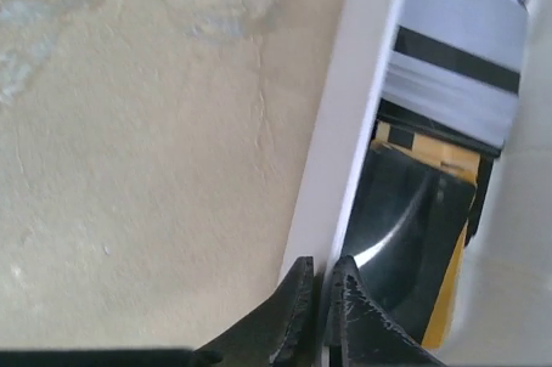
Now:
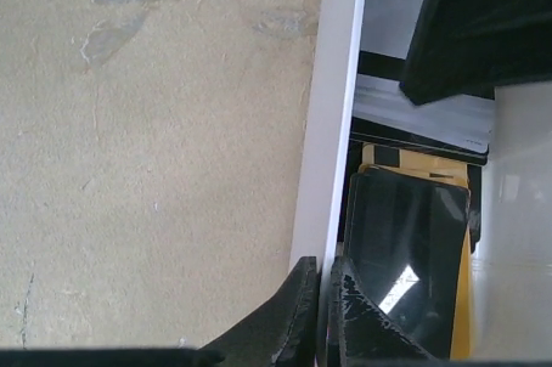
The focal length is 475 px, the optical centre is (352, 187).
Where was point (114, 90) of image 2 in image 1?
[37, 128]
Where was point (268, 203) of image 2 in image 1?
[225, 230]
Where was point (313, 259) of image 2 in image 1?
on the gripper
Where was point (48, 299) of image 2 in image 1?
hidden
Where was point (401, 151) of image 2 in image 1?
moved
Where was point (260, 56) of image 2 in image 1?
[199, 67]
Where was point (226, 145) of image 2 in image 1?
[173, 173]
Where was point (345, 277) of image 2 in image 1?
on the gripper
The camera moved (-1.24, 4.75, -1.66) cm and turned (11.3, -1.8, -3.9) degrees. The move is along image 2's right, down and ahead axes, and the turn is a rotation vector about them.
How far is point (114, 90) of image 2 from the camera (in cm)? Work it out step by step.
Match in image 1: (37, 128)
Lens distortion: small
Without the rotation = (37, 128) rotated by (-11.3, 1.8, 3.9) degrees = (62, 202)
Parallax in y = 202 - 90 = 112 px
Pixels from centre = 202 - 187 = 15 px
Depth = (focal length · move down - pixels from centre · move ahead) / parallax = (475 · 4.75 - 15 · (-1.66)) / 112 = (2256.25 - (-24.9)) / 112 = 2281.15 / 112 = 20.4 cm
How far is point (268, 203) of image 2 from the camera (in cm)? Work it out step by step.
Match in image 1: (225, 230)
Lens distortion: small
Without the rotation = (225, 230) rotated by (-11.3, 1.8, 3.9) degrees = (231, 318)
Parallax in y = 318 - 203 = 115 px
Pixels from centre = 318 - 187 = 131 px
Depth = (focal length · move down - pixels from centre · move ahead) / parallax = (475 · 4.75 - 131 · (-1.66)) / 115 = (2256.25 - (-217.46)) / 115 = 2473.71 / 115 = 21.5 cm
